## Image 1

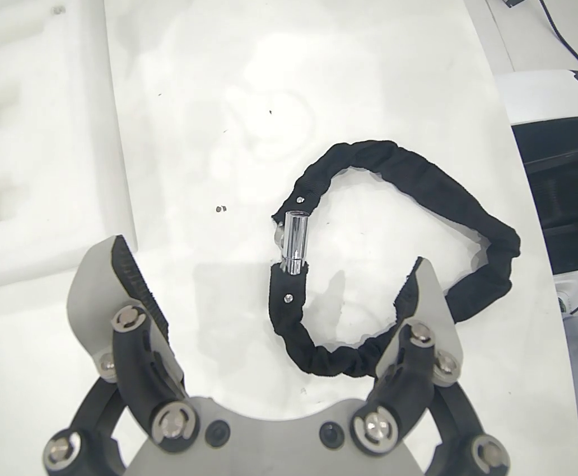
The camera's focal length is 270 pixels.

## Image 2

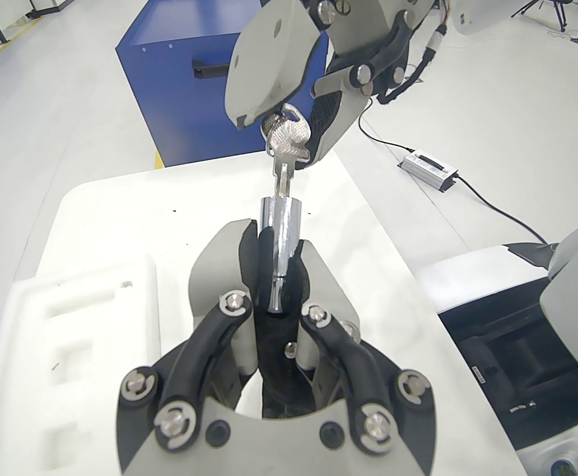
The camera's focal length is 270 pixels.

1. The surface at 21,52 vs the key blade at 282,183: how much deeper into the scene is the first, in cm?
Approximately 287.2 centimeters
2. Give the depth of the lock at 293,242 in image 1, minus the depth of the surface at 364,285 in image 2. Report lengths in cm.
-20.5 centimeters
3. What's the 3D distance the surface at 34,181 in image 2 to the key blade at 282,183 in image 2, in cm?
Approximately 204.2 centimeters
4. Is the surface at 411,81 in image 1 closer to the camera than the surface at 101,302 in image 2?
Yes
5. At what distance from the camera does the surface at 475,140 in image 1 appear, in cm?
Approximately 25.8 centimeters
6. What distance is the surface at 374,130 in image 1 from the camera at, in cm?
Approximately 25.7 centimeters
